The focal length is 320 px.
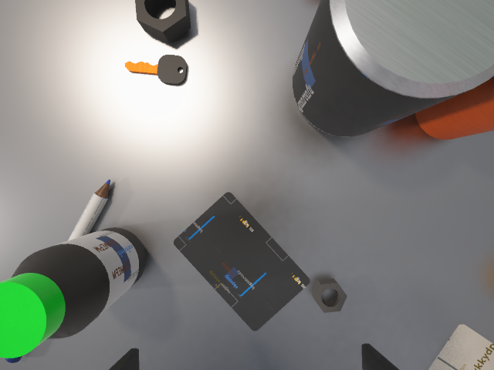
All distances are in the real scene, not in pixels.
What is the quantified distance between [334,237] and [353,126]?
0.081m

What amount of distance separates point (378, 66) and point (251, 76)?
0.122 metres

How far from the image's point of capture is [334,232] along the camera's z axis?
225 millimetres

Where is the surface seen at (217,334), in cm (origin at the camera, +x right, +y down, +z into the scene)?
(-2.0, 10.5, 22.6)

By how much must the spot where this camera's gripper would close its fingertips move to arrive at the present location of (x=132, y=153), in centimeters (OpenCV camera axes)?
(-8.1, -8.1, 11.6)

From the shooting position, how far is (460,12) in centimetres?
11.4

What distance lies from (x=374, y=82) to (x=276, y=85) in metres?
0.113

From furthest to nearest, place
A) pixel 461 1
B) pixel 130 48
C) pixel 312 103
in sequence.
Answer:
pixel 130 48, pixel 312 103, pixel 461 1

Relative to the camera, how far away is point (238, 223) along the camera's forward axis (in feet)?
0.736

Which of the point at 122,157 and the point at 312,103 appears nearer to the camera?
the point at 312,103

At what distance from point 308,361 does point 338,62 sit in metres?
0.198

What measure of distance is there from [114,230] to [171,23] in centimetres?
14.0

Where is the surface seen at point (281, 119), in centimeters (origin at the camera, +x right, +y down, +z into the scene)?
(2.4, -4.5, 22.4)

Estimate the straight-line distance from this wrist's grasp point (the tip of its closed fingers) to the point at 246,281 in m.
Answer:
0.116

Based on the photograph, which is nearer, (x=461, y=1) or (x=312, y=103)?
(x=461, y=1)

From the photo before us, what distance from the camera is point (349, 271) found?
0.225 metres

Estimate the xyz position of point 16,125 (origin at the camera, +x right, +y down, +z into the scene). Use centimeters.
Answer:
(-16.1, -4.1, 22.5)

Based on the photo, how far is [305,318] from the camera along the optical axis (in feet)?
0.740

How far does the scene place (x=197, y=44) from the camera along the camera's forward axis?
224 millimetres

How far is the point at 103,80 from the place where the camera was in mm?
225

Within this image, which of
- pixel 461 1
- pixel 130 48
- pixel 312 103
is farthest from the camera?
pixel 130 48

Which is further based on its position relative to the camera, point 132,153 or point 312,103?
point 132,153

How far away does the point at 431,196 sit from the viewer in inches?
8.82

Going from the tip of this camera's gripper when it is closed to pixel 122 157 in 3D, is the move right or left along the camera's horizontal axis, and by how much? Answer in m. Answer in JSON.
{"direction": "left", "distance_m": 0.088}

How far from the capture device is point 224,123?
8.84 inches

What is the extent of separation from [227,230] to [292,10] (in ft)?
0.524
